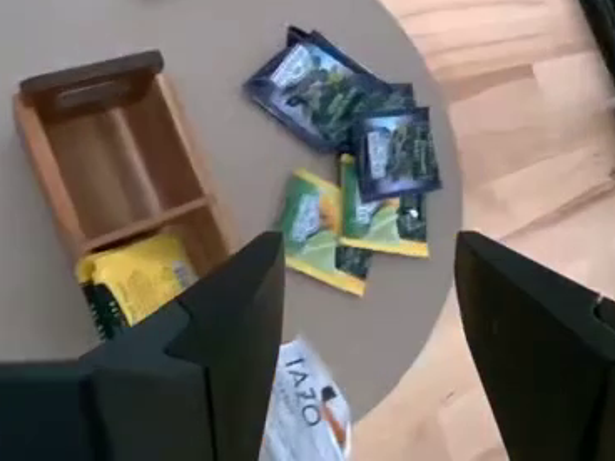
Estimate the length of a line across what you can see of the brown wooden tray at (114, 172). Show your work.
Physical span ≈ 7.4 cm
Opposite edges: (49, 199), (192, 147)
Apparent span = √((192 - 49)² + (199 - 147)²) = 152 px
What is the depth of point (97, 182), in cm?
30.6
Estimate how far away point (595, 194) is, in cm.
51.1
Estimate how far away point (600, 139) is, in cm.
53.8
